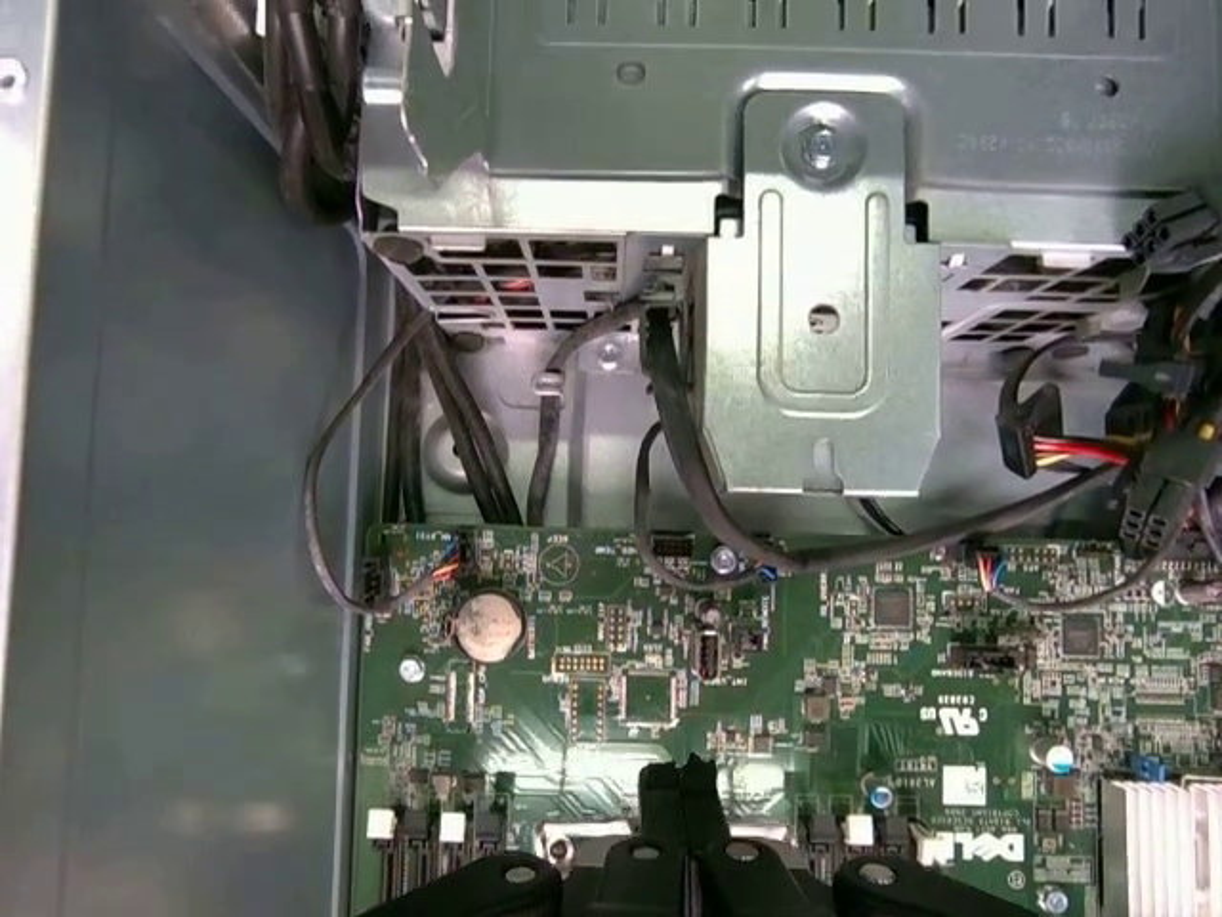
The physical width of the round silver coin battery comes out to 0.023 m.
